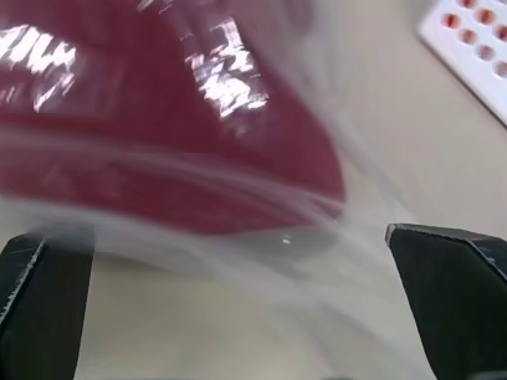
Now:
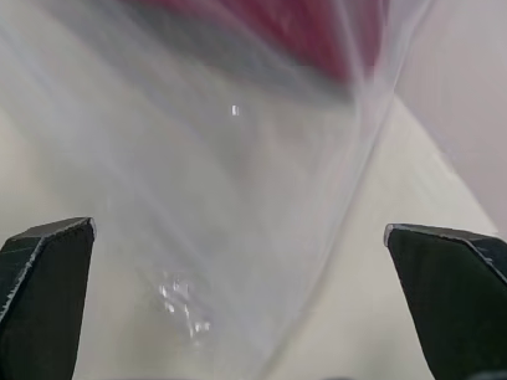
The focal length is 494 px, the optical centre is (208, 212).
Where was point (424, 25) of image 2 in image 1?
[318, 40]
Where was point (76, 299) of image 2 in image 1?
on the gripper
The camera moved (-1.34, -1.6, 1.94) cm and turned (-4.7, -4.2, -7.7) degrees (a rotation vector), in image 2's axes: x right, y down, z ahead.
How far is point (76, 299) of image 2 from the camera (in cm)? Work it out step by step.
Match in image 1: it moves with the camera, so can't triangulate
Depth by eye: about 8.9 cm
